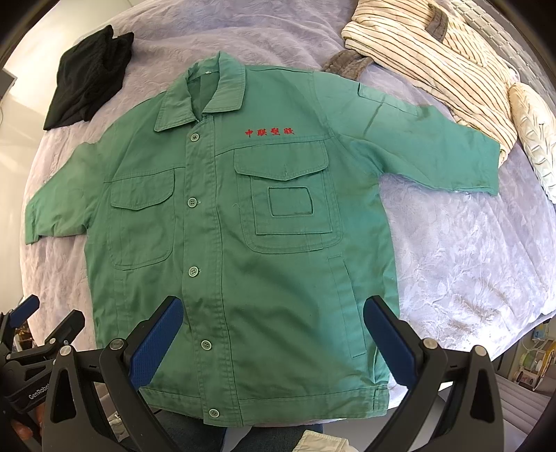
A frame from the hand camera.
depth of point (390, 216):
28.7 centimetres
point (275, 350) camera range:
25.1 centimetres
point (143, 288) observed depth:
27.7 centimetres
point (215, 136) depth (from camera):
29.7 centimetres
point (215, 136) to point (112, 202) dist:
22.1 centimetres
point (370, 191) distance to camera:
28.4 centimetres
